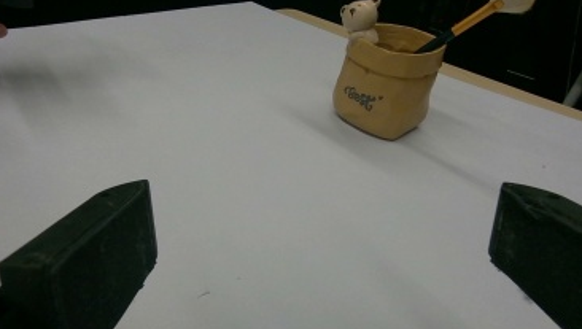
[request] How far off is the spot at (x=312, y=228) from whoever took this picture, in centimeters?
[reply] 21.4 centimeters
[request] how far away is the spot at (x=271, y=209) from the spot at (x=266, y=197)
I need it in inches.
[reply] 0.4 inches
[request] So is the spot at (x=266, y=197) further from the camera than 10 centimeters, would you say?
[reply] Yep
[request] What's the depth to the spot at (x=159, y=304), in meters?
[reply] 0.170 meters
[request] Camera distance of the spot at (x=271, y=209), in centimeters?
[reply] 22.7 centimeters
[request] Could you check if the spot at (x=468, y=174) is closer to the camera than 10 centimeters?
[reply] Nope
